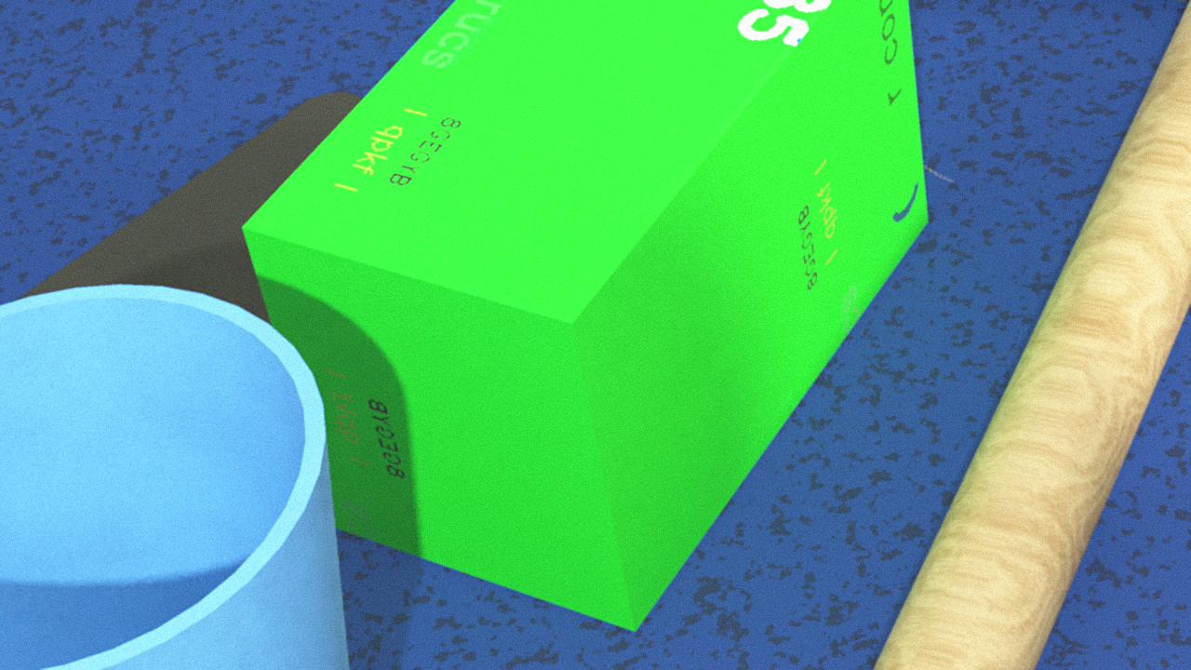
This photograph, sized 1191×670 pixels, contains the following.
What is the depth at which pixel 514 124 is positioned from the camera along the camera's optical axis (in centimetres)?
51.1

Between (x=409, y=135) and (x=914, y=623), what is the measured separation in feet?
0.410

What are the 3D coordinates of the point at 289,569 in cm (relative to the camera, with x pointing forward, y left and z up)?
(42.3, 4.5, -3.5)

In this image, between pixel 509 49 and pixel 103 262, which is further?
pixel 103 262

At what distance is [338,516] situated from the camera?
0.549m

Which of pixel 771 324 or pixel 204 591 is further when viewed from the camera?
pixel 771 324

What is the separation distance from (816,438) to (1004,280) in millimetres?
56

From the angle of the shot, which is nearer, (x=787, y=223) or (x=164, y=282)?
(x=787, y=223)

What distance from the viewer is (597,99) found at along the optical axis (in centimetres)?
51.2

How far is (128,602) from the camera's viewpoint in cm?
50.0

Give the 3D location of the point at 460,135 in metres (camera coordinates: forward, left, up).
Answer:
(0.510, 0.024, 0.036)

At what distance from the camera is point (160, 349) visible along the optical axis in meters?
0.469

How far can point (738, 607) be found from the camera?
0.522 m

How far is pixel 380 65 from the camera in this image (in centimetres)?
66.3

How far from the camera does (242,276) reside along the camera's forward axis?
60.0 centimetres

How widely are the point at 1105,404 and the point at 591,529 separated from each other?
0.096 meters

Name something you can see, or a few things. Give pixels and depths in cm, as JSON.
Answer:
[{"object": "box", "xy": [590, 273], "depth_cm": 47.7}]

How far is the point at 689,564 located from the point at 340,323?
81 mm
